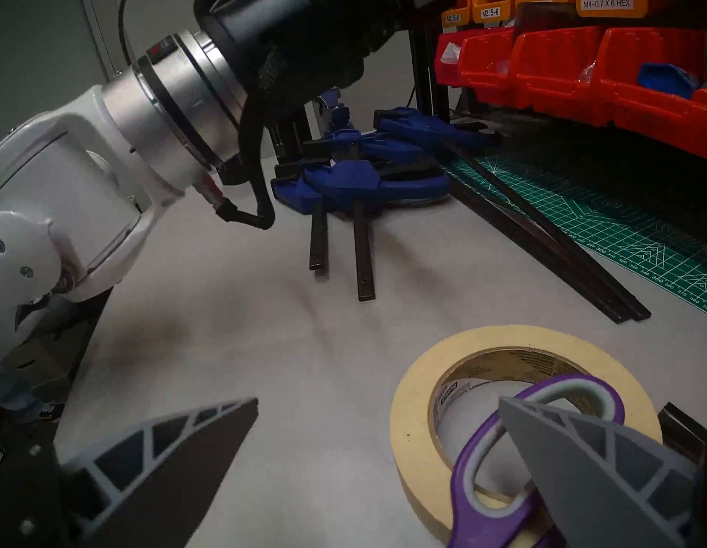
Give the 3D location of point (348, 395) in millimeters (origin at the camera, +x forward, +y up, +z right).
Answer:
(202, -69, -3)

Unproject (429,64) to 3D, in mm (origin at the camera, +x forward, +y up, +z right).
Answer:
(560, 334, 117)

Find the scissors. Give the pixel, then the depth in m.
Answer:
[479, 521], 0.102 m

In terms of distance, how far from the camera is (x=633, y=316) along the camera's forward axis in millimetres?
200

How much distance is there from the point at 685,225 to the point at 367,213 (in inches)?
11.57

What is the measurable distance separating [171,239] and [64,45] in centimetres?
200.1

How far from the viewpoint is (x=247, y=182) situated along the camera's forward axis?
0.604m

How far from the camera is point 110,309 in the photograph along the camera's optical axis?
351mm

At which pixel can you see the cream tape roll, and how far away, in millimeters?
(417,402), 160 millimeters

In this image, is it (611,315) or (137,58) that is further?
(137,58)

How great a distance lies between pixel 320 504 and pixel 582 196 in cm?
36.5

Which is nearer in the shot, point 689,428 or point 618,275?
point 689,428

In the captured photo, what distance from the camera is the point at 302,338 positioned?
0.828 feet

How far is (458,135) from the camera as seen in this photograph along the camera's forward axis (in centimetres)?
46.6

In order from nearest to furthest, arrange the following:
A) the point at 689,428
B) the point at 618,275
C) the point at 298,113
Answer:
the point at 689,428, the point at 618,275, the point at 298,113

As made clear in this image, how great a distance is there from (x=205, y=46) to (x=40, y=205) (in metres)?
0.117

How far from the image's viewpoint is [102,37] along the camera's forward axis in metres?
1.621

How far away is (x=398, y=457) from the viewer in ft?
0.461

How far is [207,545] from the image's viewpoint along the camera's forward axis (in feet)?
0.476
